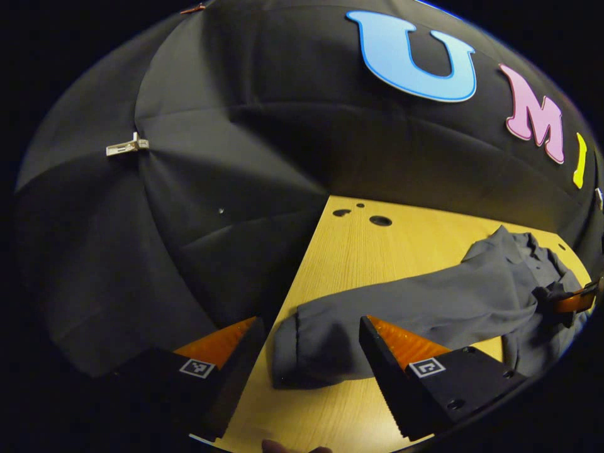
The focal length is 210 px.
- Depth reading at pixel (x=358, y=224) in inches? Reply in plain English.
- Depth: 16.8 inches.
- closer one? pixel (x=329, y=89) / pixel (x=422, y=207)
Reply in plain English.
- Pixel (x=329, y=89) sits closer.
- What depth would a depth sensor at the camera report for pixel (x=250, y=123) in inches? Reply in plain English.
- Around 16.4 inches.
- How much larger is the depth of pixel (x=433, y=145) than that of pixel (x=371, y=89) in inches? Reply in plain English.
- My estimate is 2.1 inches.
